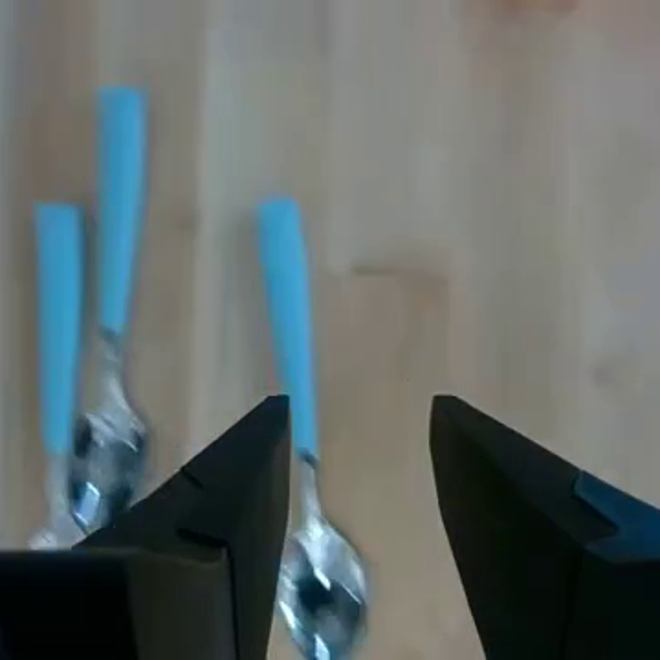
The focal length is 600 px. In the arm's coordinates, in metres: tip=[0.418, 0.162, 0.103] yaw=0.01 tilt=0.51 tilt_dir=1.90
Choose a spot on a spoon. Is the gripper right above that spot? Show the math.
Spoon: pixel (323, 594)
Spot straight below the gripper: (399, 417)
Offset right in the image ~ -0.026 m
Offset up in the image ~ -0.060 m
Image right, in the arm's axes = (cos(yaw), sin(yaw)) = (cos(0.01), sin(0.01)) = (1.000, 0.010)
Image up, in the arm's axes = (-sin(yaw), cos(yaw)) = (-0.010, 1.000)
Move = offset right * image right + offset up * image up = -0.026 * (1.000, 0.010) + (-0.060) * (-0.010, 1.000) = (-0.025, -0.060) m
Target = tip + move = (0.418, 0.162) + (-0.025, -0.060) = (0.393, 0.102) m
Distance to move = sqrt((-0.025)**2 + (-0.060)**2) = 0.065 m
Lined up (within 0.02 m)? 0.065 >= 0.02, so no
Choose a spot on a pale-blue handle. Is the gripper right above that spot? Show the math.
Pale-blue handle: pixel (281, 235)
Spot straight below the gripper: (399, 417)
Offset right in the image ~ -0.039 m
Offset up in the image ~ 0.061 m
Image right, in the arm's axes = (cos(yaw), sin(yaw)) = (cos(0.01), sin(0.01)) = (1.000, 0.010)
Image up, in the arm's axes = (-sin(yaw), cos(yaw)) = (-0.010, 1.000)
Move = offset right * image right + offset up * image up = -0.039 * (1.000, 0.010) + 0.061 * (-0.010, 1.000) = (-0.040, 0.061) m
Target = tip + move = (0.418, 0.162) + (-0.040, 0.061) = (0.378, 0.223) m
Distance to move = sqrt((-0.040)**2 + 0.061**2) = 0.073 m
Lined up (within 0.02 m)? 0.073 >= 0.02, so no
